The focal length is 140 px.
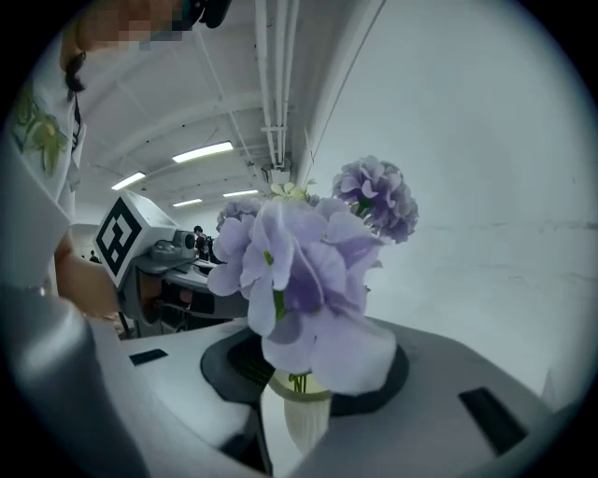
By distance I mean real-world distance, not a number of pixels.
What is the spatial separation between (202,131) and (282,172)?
2373mm

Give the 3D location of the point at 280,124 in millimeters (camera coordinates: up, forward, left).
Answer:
(1848, 1891, 317)

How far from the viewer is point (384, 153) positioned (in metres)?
0.610

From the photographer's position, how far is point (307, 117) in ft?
6.251

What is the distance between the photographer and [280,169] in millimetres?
3790

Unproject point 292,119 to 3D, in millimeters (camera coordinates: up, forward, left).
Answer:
(2735, 2658, 174)

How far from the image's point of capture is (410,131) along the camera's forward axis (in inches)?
16.22

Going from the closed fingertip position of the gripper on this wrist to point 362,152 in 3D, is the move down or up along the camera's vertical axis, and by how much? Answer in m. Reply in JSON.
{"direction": "up", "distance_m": 0.633}

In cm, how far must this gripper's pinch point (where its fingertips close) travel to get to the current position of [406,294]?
71.9

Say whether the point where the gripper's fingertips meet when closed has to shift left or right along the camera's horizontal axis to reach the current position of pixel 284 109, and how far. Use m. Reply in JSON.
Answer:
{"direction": "left", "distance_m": 0.219}

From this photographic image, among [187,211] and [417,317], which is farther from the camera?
[187,211]

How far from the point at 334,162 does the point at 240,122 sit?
284.9 centimetres

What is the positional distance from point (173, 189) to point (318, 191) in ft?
19.581

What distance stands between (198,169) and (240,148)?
1.769m

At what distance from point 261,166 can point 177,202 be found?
14.400ft

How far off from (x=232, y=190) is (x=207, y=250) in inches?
147.10

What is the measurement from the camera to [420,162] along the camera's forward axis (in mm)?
417

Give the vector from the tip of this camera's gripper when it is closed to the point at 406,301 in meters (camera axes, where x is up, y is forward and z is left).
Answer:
(-0.241, 0.445, -0.515)

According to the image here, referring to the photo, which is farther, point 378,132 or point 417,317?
point 378,132

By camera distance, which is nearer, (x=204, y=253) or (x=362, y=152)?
(x=362, y=152)

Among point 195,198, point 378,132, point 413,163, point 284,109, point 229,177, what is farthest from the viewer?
point 195,198

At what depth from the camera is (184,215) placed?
5.423 meters

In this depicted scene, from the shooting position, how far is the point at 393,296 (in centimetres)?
65.3

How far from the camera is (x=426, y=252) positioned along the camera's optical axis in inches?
17.65

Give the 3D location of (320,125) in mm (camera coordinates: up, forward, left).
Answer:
(1388, 1436, -248)

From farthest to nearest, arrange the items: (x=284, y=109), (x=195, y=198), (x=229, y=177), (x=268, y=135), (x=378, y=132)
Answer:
(x=195, y=198)
(x=229, y=177)
(x=268, y=135)
(x=284, y=109)
(x=378, y=132)

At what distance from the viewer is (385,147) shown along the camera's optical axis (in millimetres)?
592
